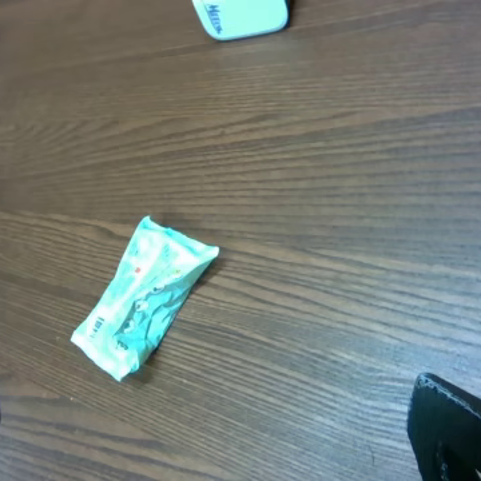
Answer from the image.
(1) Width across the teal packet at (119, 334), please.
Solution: Close to 2.2 in.
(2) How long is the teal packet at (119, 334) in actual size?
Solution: close to 4.8 in
